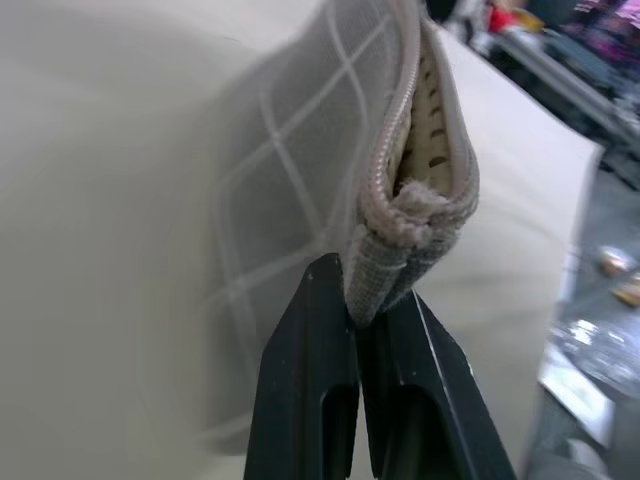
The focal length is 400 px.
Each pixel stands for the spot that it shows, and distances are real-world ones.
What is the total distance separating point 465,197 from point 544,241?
36.6cm

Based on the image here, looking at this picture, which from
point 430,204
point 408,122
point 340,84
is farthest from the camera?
point 340,84

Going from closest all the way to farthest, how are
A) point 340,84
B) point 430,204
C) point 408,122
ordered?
point 430,204
point 408,122
point 340,84

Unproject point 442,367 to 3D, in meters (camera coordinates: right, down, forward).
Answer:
(0.019, 0.020, 0.062)

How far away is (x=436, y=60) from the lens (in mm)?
89

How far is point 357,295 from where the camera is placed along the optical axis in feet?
0.216

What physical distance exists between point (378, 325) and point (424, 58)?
6.3cm

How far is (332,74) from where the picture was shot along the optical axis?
0.131 meters

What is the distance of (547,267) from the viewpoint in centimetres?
34.4

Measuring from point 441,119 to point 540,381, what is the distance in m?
0.243

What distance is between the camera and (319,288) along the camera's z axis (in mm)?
72

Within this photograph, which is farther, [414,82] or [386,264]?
[414,82]

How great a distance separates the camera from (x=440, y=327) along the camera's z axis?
68 mm

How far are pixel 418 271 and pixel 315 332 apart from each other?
1.9cm

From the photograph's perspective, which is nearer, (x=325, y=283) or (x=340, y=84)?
(x=325, y=283)

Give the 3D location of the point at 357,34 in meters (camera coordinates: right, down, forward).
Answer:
(0.012, -0.065, 0.122)

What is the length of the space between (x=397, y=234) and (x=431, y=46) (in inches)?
2.31

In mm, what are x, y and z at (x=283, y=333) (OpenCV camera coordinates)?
(-6, 15, 65)

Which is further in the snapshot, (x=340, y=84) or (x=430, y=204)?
(x=340, y=84)

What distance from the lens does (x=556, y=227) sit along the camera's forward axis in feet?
1.310

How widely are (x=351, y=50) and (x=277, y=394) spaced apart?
0.107 m

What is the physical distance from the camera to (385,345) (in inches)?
2.53

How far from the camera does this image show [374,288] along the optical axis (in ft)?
0.207
